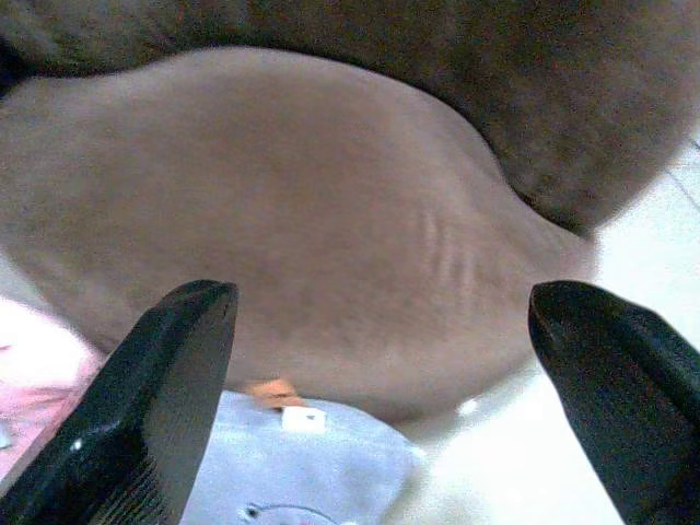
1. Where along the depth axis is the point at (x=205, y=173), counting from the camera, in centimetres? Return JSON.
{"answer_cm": 48.0}
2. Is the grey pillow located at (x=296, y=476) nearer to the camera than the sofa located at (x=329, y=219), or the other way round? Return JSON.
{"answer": "grey pillow"}
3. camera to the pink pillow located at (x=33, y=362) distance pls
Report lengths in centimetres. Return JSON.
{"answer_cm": 38.7}
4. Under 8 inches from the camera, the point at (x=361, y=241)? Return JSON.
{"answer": false}
